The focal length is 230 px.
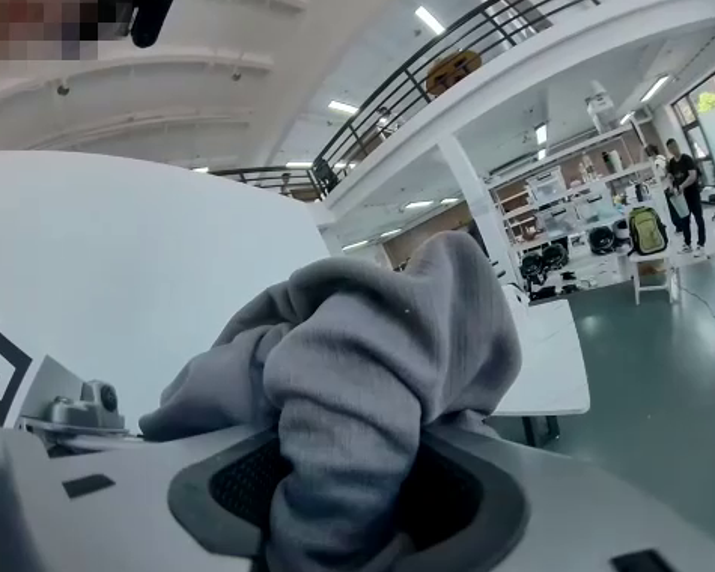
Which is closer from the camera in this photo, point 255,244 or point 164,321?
point 164,321

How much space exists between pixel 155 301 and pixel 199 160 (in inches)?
264.22

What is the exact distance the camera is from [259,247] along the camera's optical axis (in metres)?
1.567

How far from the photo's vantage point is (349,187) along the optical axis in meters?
3.891

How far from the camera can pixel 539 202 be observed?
2.266 m

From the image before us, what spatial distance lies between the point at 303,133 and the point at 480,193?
230.58 inches

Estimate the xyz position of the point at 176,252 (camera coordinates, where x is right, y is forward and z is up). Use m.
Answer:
(-1.064, 1.138, 0.224)

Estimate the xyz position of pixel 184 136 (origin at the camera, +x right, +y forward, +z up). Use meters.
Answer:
(-4.212, 4.340, 3.841)

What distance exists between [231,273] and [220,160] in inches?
263.70

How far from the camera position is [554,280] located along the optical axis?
2505mm

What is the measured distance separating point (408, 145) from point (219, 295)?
3.119 meters

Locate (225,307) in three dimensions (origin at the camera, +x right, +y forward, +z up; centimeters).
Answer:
(-78.7, 123.1, -11.8)

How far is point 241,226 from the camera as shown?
152.9 cm

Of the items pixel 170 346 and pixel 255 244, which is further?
pixel 255 244

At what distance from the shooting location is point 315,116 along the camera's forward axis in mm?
5700

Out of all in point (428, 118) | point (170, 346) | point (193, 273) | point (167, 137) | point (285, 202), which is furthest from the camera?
point (167, 137)

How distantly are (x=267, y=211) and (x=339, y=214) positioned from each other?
108.08 inches

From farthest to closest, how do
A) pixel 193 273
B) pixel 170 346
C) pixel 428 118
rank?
pixel 428 118
pixel 193 273
pixel 170 346

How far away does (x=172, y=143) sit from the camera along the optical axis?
4310mm

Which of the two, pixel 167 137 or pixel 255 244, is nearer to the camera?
pixel 255 244

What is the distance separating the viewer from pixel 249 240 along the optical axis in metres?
1.529

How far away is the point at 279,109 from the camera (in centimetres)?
441.0

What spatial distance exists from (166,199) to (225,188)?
46.2cm
